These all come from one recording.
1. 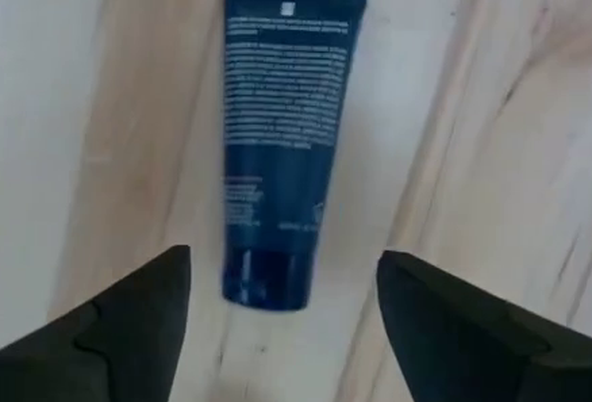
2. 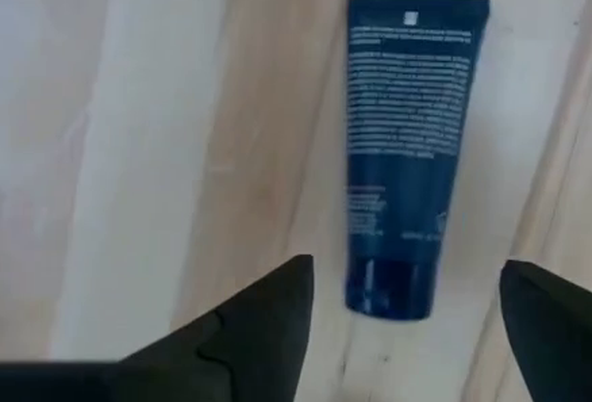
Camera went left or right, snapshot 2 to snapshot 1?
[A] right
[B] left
[A]

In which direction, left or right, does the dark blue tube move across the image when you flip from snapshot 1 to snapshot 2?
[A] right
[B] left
[A]

